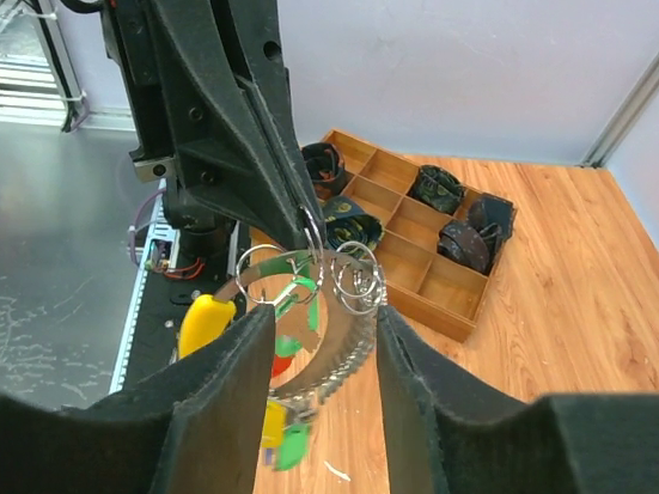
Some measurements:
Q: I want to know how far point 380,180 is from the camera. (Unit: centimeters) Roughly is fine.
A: 81 centimeters
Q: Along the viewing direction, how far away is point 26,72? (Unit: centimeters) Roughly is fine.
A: 89 centimeters
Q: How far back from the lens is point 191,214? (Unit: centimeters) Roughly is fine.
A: 57 centimeters
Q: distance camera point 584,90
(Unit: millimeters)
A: 857 millimeters
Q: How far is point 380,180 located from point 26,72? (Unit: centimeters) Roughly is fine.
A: 69 centimeters
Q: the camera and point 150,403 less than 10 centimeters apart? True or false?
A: True
